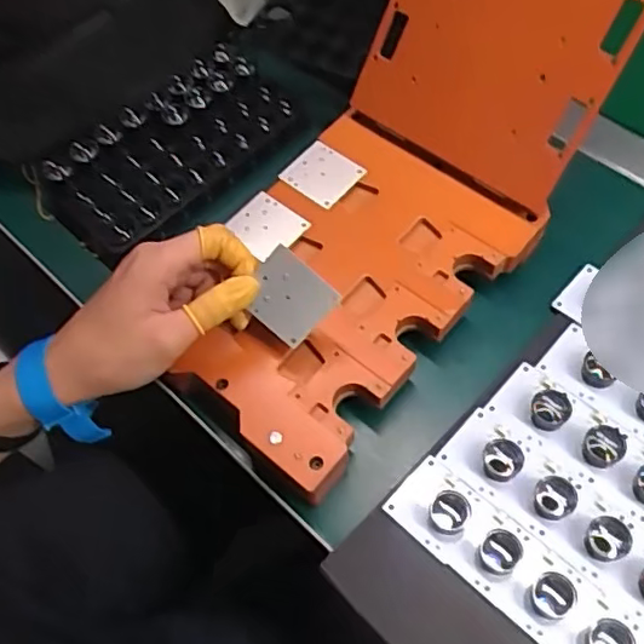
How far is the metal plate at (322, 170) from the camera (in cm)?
48.9
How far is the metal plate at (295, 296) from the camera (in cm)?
40.2
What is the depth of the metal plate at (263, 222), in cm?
47.1
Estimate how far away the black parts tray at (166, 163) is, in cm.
52.4
